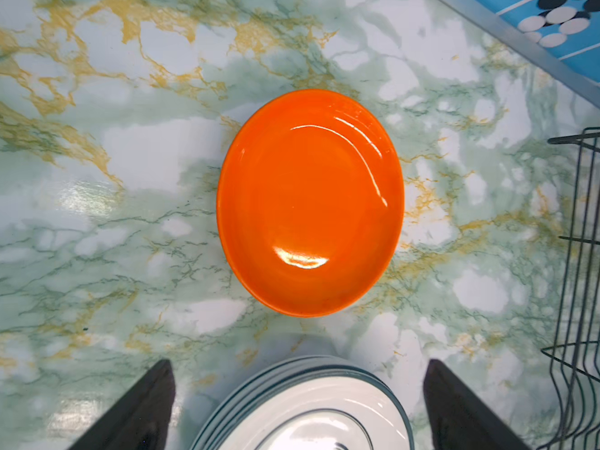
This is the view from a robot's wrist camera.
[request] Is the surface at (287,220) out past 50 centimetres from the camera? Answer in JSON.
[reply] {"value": false}
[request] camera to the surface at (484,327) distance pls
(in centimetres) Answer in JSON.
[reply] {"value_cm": 34.6}
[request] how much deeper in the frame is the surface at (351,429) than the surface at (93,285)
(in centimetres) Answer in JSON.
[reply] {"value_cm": 5.7}
